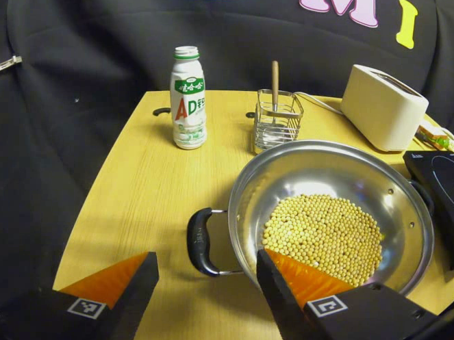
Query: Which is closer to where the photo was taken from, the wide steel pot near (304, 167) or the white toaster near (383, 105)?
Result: The wide steel pot
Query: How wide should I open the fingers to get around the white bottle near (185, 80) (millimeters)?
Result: 54mm
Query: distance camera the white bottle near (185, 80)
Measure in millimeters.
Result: 316mm
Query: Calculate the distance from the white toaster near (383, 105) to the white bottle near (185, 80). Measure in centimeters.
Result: 42.4cm
